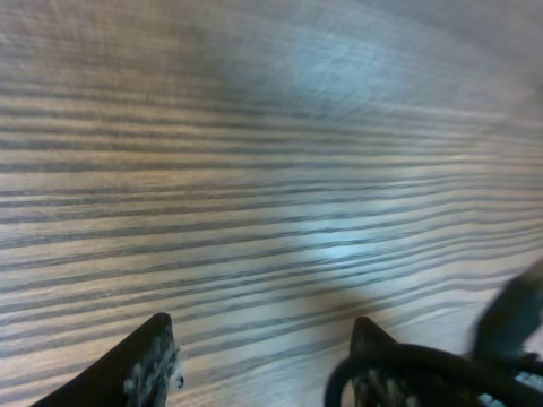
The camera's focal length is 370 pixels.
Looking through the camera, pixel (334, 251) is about 0.195 metres away.
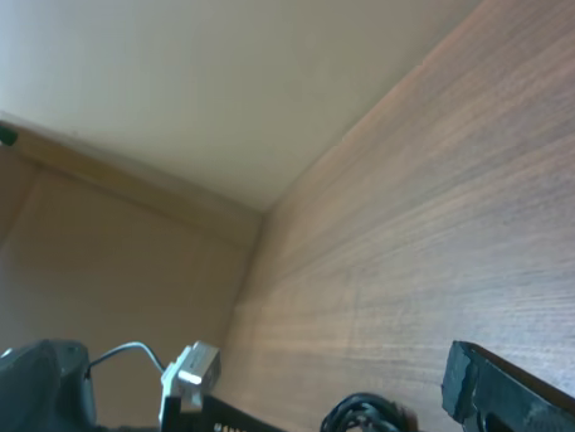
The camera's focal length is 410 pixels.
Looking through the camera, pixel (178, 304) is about 1.004 metres away.
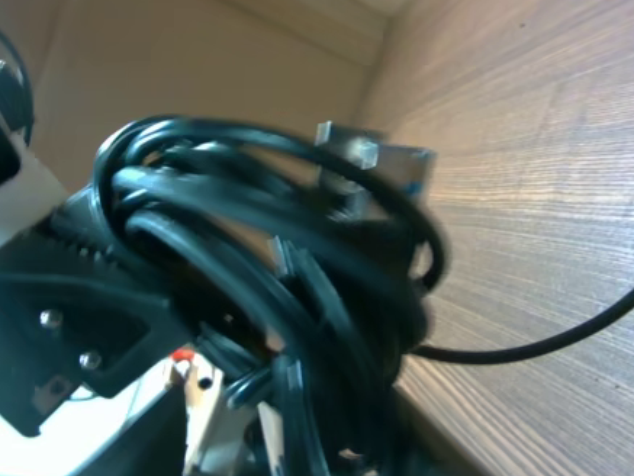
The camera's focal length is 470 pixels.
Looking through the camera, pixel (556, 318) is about 0.284 metres away.
